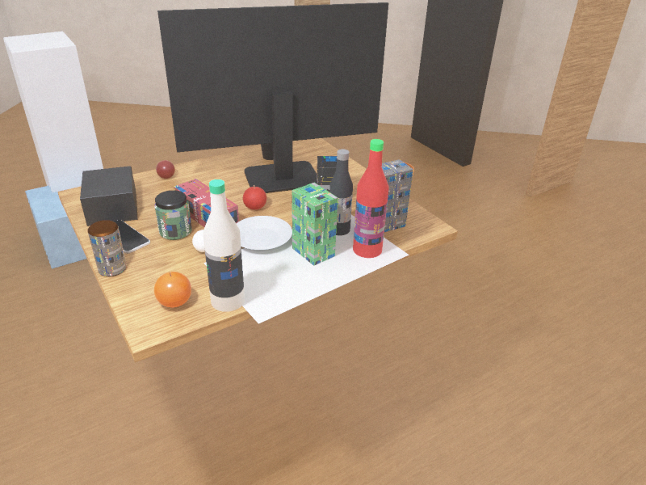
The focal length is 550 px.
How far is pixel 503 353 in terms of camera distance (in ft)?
7.123

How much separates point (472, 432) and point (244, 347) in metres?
0.903

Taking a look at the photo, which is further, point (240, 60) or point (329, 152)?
point (329, 152)

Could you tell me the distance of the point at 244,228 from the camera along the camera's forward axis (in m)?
1.463

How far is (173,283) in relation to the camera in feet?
3.854

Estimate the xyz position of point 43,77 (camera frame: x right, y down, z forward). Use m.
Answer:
(-1.199, -0.708, 2.343)

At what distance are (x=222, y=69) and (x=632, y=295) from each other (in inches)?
82.22

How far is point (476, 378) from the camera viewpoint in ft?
6.761

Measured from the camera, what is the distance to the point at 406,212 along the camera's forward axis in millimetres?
1483

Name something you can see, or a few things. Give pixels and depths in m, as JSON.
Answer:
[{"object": "box", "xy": [108, 195], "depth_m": 1.441}, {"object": "jar", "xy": [173, 215], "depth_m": 1.381}, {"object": "bottle", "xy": [342, 192], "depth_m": 1.392}]

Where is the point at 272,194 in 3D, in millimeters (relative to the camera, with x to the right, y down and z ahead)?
(-151, -144, 1639)

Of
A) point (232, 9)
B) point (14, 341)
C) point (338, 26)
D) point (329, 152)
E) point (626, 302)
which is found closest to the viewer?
point (232, 9)

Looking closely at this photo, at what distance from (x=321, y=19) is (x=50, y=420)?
1567mm

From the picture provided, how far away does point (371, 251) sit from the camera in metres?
1.375

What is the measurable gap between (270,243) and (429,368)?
0.993 meters

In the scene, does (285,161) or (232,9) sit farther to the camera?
(285,161)

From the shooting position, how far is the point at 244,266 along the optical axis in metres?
1.344

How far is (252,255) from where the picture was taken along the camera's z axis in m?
1.384
